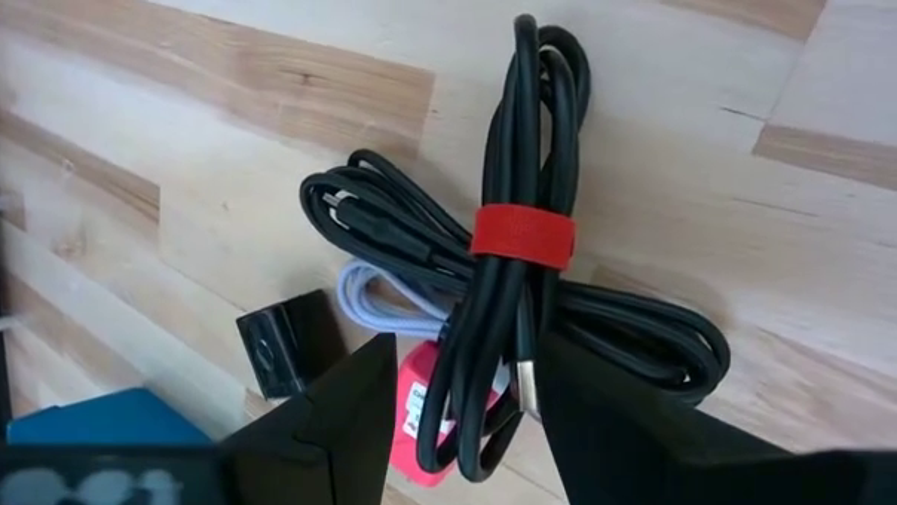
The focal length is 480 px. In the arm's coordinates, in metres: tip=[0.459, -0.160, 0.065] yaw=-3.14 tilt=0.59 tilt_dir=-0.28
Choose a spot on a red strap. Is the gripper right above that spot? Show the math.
Red strap: at (522, 235)
Spot straight below the gripper: (495, 339)
Gap right in the picture ~ 0.003 m
Gap up in the picture ~ 0.026 m
Picture right, in the arm's axes = (cos(yaw), sin(yaw)) = (cos(-3.14), sin(-3.14)) = (-1.000, -0.002)
Picture up, in the arm's axes = (-sin(yaw), cos(yaw)) = (0.002, -1.000)
Move = gap right * picture right + gap up * picture up = 0.003 * (-1.000, -0.002) + 0.026 * (0.002, -1.000) = (-0.003, -0.026) m
Target = tip + move = (0.459, -0.160) + (-0.003, -0.026) = (0.456, -0.186) m
Length of the move = sqrt((-0.003)**2 + (-0.026)**2) = 0.026 m
Lined up (within 0.02 m)? 0.026 >= 0.02, so no
